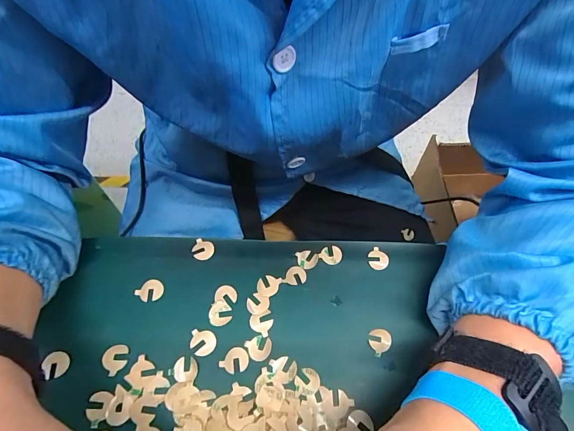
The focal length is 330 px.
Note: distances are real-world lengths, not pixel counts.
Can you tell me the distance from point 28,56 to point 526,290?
35.5 cm

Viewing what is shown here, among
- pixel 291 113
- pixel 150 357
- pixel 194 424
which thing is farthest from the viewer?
pixel 291 113

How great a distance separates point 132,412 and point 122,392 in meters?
0.015

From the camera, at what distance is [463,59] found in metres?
0.245

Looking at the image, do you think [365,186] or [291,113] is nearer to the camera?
[291,113]

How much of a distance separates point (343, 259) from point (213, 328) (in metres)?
0.117

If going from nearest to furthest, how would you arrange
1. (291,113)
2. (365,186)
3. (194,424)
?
(194,424) → (291,113) → (365,186)

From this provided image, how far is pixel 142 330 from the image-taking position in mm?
257

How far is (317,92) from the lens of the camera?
262mm

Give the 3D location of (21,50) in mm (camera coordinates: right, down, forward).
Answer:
(-176, -111, 240)

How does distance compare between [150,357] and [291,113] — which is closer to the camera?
[150,357]

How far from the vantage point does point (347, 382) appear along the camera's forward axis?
23.5 centimetres

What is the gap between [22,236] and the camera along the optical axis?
23.9 centimetres

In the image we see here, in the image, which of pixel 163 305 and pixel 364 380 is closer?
pixel 364 380

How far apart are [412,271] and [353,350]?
8.4cm

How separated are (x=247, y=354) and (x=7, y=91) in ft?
0.824

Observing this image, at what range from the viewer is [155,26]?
0.814 ft

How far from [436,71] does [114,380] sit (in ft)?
1.087

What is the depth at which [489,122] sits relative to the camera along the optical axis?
271 millimetres

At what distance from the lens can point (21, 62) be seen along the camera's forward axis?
0.803 feet

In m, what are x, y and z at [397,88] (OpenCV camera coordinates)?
(0.095, -0.108, 0.277)

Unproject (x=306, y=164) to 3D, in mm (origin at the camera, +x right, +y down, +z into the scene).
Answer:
(22, -56, 363)

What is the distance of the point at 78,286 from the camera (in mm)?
276
